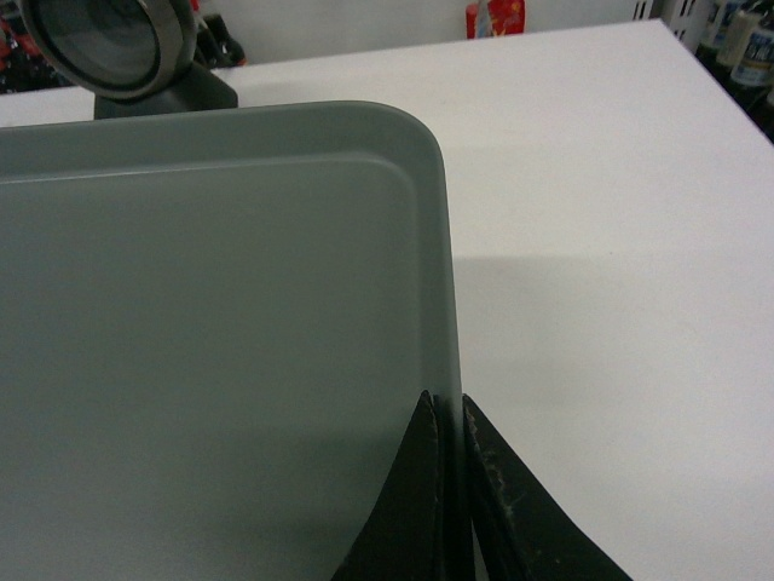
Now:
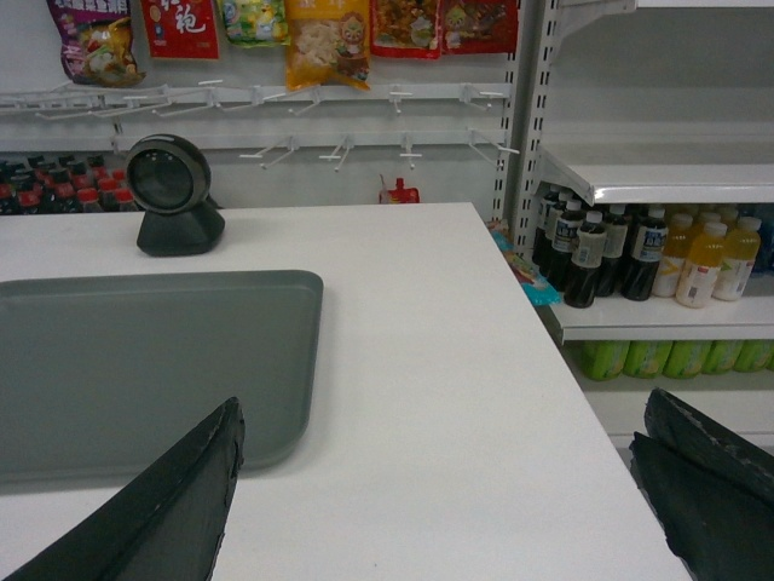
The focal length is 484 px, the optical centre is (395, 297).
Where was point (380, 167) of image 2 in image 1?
out of view
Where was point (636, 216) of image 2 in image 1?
out of view
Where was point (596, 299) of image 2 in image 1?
out of view
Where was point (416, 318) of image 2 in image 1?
[631, 322]
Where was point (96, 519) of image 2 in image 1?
on the gripper
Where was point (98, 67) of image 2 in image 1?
out of view
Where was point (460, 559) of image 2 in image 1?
out of view
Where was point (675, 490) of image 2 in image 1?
on the gripper
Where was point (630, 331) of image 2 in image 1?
out of view
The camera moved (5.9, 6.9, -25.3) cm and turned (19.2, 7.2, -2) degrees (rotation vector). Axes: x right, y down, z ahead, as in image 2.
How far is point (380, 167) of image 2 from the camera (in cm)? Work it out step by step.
Same point in image 1: out of view, so can't triangulate
Estimated depth ~ 117.1 cm
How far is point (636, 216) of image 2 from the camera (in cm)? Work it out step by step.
Same point in image 1: out of view, so can't triangulate
Estimated depth ~ 103.4 cm
